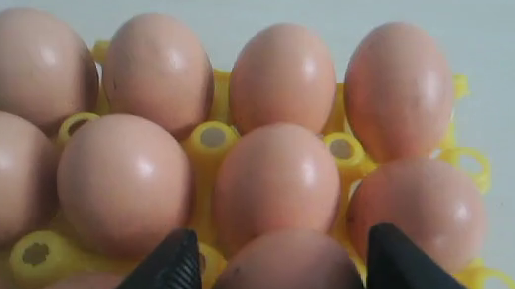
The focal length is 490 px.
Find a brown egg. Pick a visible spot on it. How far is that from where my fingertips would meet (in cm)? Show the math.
Where the fingertips would meet: at (282, 266), depth ≈ 12.0 cm
Brown egg: at (282, 81), depth ≈ 17.0 cm
Forward = object depth − fingertip depth = 17.0 − 12.0 = 5.0 cm
Right of the fingertips ≈ 0.1 cm
Down from the fingertips ≈ -5.0 cm
Distance = √(forward² + right² + down²) = √(5.0² + 0.1² + (-5.0)²) = 7.1 cm
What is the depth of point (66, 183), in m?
0.14
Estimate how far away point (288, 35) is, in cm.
17.6
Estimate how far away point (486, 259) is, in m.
0.21
